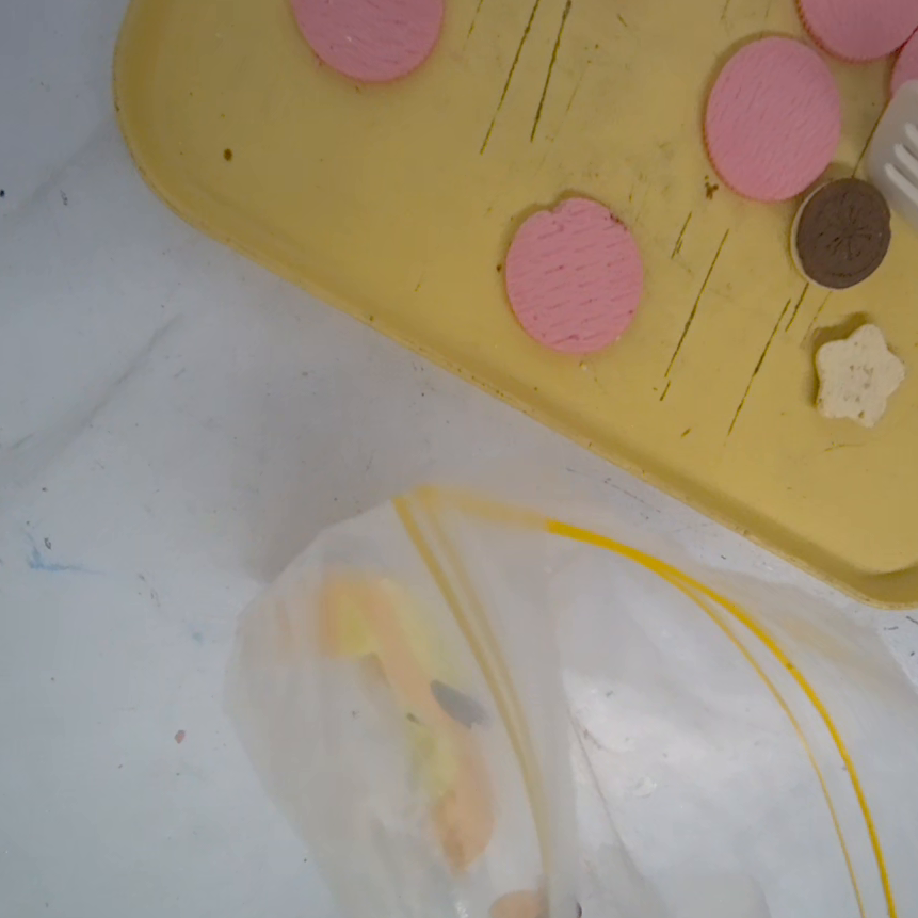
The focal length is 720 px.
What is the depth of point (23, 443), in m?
0.217
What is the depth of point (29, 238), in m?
0.206
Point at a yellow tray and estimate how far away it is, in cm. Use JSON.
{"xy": [374, 188], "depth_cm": 21.1}
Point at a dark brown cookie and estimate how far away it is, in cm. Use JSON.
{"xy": [843, 214], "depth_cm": 22.4}
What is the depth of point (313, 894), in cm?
26.1
